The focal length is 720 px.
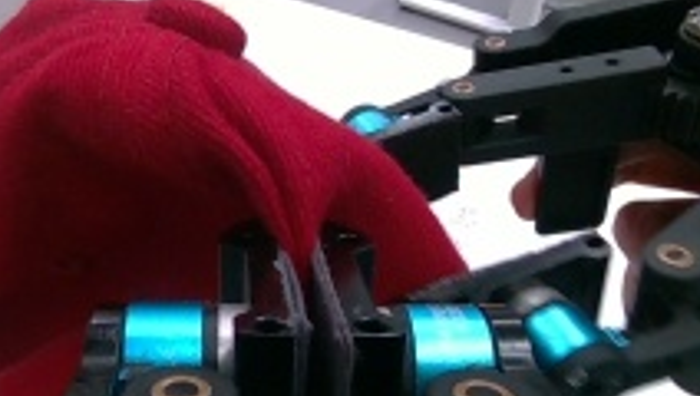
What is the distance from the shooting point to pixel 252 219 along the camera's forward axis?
0.107 m

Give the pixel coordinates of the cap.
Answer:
(84, 130)

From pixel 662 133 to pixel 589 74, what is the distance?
2.3cm

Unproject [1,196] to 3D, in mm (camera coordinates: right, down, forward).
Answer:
(-61, -1, 118)

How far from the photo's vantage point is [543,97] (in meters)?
0.177

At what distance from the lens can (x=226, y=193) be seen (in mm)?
106

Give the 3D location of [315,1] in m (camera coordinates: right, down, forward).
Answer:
(-0.118, -0.612, 2.298)

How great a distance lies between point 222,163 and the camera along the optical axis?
0.321ft

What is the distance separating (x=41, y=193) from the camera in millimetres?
119

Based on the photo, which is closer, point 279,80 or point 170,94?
point 170,94

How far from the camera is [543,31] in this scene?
0.196 metres

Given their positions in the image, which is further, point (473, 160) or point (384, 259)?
point (473, 160)

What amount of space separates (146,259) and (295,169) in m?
0.046

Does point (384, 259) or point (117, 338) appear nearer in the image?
point (117, 338)

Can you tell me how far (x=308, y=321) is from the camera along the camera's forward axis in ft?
0.298

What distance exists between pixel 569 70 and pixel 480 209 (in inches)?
10.71

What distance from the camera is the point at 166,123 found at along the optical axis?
3.78 inches
